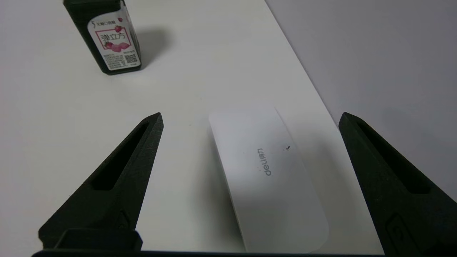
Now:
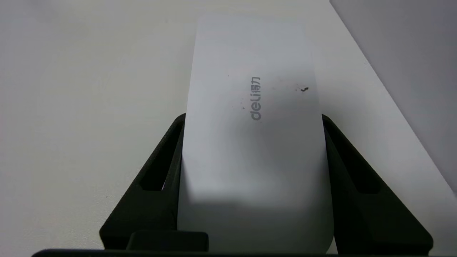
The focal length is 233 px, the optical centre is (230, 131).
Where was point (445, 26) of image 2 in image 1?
[378, 115]
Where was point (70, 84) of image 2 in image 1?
hidden
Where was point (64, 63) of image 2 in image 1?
[127, 123]
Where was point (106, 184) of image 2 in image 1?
[159, 211]
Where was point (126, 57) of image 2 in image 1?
[169, 119]
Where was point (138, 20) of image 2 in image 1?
[177, 91]
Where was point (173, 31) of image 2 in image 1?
[201, 100]
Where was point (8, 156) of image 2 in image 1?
hidden
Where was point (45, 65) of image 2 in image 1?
[115, 125]
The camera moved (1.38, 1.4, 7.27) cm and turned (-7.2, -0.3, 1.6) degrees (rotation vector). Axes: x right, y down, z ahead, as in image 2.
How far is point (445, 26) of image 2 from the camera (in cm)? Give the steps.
In image 1: (378, 115)
Lens distortion: small
With the camera's turn undone = (378, 115) rotated by (7.2, 0.3, -1.6) degrees = (381, 81)
Parallax in x = 381 − 445 = -64 px
Pixels from centre = 381 − 230 = 151 px
Depth = (focal length × move right − pixels from centre × move ahead) / parallax = (233 × 1.38 − 151 × 7.27) / (-64) = (321.54 − 1097.77) / (-64) = -776.23 / (-64) = 12.1 cm
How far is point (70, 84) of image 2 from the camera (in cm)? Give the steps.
In image 1: hidden, so can't triangulate
Estimated depth ≈ 16.1 cm
